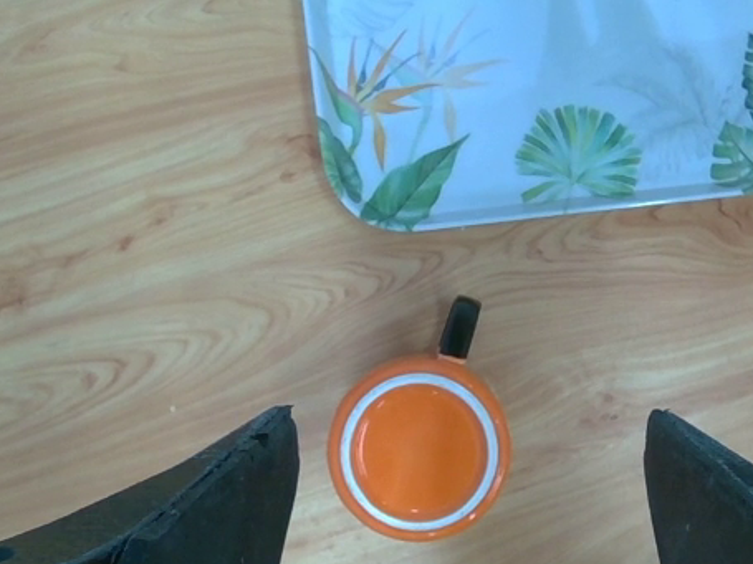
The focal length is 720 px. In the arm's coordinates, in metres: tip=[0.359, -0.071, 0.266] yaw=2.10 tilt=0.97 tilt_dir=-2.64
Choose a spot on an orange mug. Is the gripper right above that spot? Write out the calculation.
Orange mug: at (417, 442)
Where the gripper would land: (452, 407)
Offset right in the image ≈ -0.015 m
Offset up in the image ≈ -0.016 m
Image right, in the arm's axes = (cos(yaw), sin(yaw)) = (cos(2.10), sin(2.10)) = (-0.505, 0.863)
Image up, in the arm's axes = (-sin(yaw), cos(yaw)) = (-0.863, -0.505)
Move = offset right × image right + offset up × image up = -0.015 × (-0.505, 0.863) + (-0.016) × (-0.863, -0.505) = (0.021, -0.005) m
New position = tip + move = (0.359, -0.071) + (0.021, -0.005) = (0.380, -0.076) m
Distance to move = √(0.021² + (-0.005)²) = 0.022 m
Lined up (within 0.02 m)? 0.022 ≥ 0.02, so no
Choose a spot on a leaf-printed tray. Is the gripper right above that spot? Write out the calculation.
Leaf-printed tray: at (563, 73)
Where the gripper would land: (452, 407)
Offset right in the image ≈ 0.062 m
Offset up in the image ≈ 0.190 m
Image right, in the arm's axes = (cos(yaw), sin(yaw)) = (cos(2.10), sin(2.10)) = (-0.505, 0.863)
Image up, in the arm's axes = (-sin(yaw), cos(yaw)) = (-0.863, -0.505)
Move = offset right × image right + offset up × image up = 0.062 × (-0.505, 0.863) + 0.190 × (-0.863, -0.505) = (-0.195, -0.042) m
New position = tip + move = (0.359, -0.071) + (-0.195, -0.042) = (0.164, -0.113) m
Distance to move = √((-0.195)² + (-0.042)²) = 0.199 m
Lined up (within 0.02 m)? 0.199 ≥ 0.02, so no
